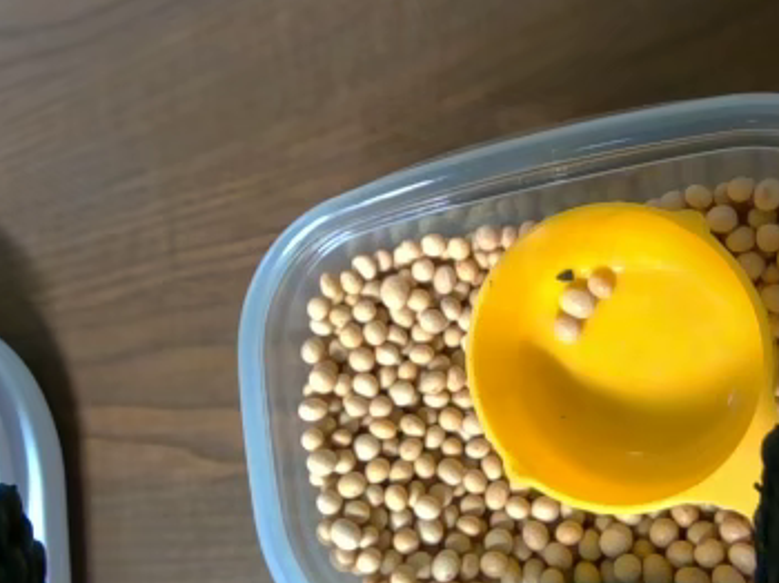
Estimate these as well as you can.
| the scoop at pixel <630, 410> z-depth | 172 millimeters |
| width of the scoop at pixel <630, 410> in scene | 64 millimeters |
